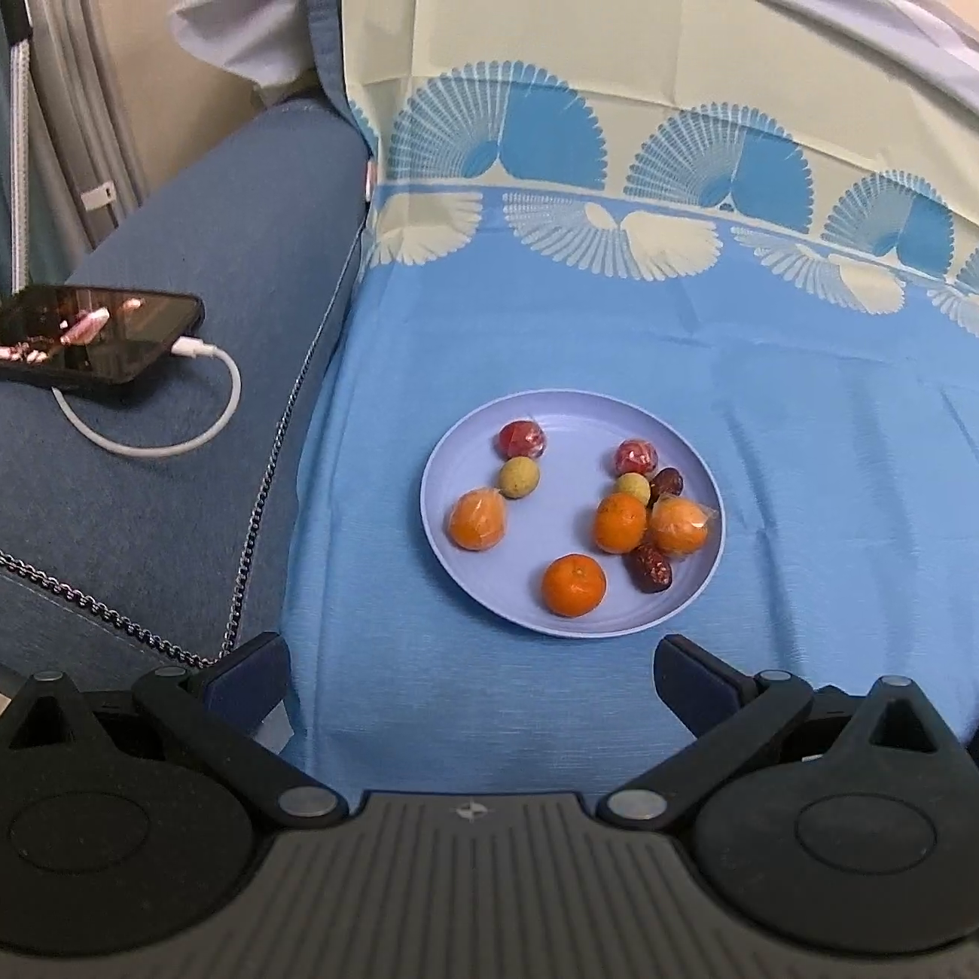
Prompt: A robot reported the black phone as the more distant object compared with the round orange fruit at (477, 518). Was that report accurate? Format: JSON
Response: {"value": "no"}

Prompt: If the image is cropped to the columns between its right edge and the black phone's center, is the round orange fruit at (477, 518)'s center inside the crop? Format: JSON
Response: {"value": "yes"}

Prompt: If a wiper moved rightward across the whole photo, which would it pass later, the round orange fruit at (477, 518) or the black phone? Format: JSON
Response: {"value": "the round orange fruit"}

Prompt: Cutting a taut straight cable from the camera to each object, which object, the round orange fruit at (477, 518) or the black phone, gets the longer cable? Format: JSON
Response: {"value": "the round orange fruit"}

